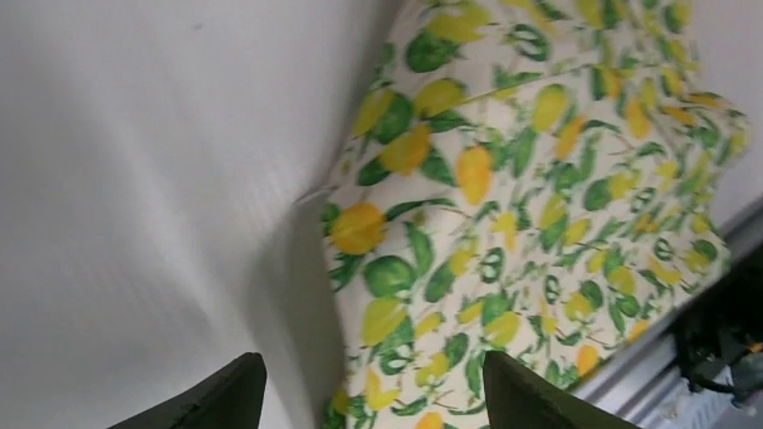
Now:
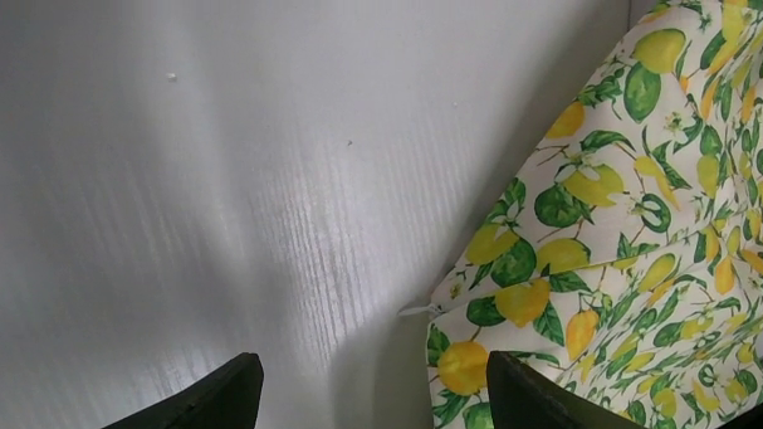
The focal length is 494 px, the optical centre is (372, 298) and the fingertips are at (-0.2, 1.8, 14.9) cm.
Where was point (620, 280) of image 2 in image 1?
[505, 112]
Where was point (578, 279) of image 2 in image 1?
[458, 116]
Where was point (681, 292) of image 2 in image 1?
[595, 141]
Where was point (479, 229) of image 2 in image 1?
[361, 104]
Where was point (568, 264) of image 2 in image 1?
[445, 103]
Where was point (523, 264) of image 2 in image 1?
[401, 117]
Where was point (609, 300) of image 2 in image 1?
[497, 134]
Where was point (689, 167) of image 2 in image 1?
[565, 1]
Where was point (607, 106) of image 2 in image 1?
out of view
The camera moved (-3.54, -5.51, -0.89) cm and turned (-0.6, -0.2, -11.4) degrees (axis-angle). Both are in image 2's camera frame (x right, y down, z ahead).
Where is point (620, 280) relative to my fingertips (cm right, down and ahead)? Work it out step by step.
In image 1: (505, 112)
Lens distortion: small
With the camera's turn undone = (505, 112) rotated by (0.6, 0.2, 11.4) degrees = (542, 136)
Disparity in y = 136 - 280 = -144 px
Pixels from centre = 136 - 298 = -162 px
Depth = (focal length · move down - pixels from centre · move ahead) / disparity = (494 · (-5.51) - (-162) · (-0.89)) / (-144) = (-2721.94 - 144.18) / (-144) = -2866.12 / (-144) = 19.9 cm
Right of the camera ≈ 10.2 cm
Down from the camera ≈ -0.7 cm
Offset = (right, down, depth) - fingertips = (10.2, -0.7, 19.9) - (-0.2, 1.8, 14.9) = (10.4, -2.5, 5.0) cm
Would closing now pinch that exact spot? no
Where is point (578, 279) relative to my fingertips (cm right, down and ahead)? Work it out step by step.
In image 1: (458, 116)
Lens distortion: small
With the camera's turn undone = (458, 116) rotated by (0.6, 0.2, 11.4) degrees = (495, 131)
Disparity in y = 131 - 279 = -148 px
Pixels from centre = 131 - 298 = -167 px
Depth = (focal length · move down - pixels from centre · move ahead) / disparity = (494 · (-5.51) - (-167) · (-0.89)) / (-148) = (-2721.94 - 148.63) / (-148) = -2870.57 / (-148) = 19.4 cm
Right of the camera = (x - centre x) · depth / focal length = (578 - 372) · 19.4 / 494 = 8.1 cm
Down from the camera = (y - centre y) · depth / focal length = (279 - 298) · 19.4 / 494 = -0.7 cm
Offset = (right, down, depth) - fingertips = (8.1, -0.7, 19.4) - (-0.2, 1.8, 14.9) = (8.3, -2.5, 4.5) cm
Would closing now pinch that exact spot? no
